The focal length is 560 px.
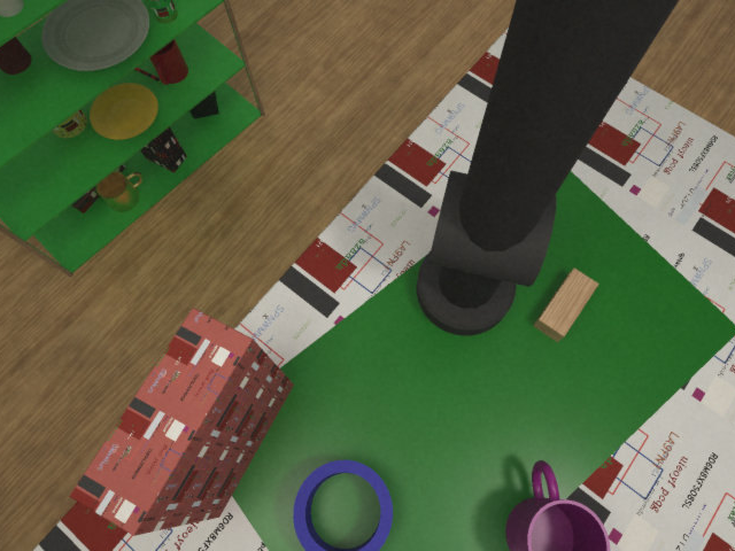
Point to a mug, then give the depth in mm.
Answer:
(554, 521), 594 mm

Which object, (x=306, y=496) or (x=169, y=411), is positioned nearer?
(x=169, y=411)

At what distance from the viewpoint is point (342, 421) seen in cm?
64.0

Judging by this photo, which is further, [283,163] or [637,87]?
[283,163]

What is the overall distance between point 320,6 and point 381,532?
1.71 m

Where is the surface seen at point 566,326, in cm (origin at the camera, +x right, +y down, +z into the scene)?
(23.1, 5.9, 64.3)

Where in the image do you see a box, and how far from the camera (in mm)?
[186,431], 422 mm

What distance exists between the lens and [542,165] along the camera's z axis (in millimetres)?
342

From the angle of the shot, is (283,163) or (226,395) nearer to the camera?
(226,395)

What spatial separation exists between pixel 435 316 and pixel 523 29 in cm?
41.8

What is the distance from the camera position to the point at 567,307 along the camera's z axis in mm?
651

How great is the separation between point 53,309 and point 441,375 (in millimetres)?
1229

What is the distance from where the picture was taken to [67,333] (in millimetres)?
1458

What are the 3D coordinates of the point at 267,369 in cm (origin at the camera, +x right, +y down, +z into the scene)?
(-9.3, 8.7, 52.1)

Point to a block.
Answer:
[565, 304]

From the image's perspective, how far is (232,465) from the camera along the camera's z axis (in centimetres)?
56.1

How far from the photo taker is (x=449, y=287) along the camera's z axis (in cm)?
61.6

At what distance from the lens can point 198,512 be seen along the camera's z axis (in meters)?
0.52

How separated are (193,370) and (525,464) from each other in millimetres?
385

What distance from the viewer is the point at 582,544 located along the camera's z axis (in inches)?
22.03
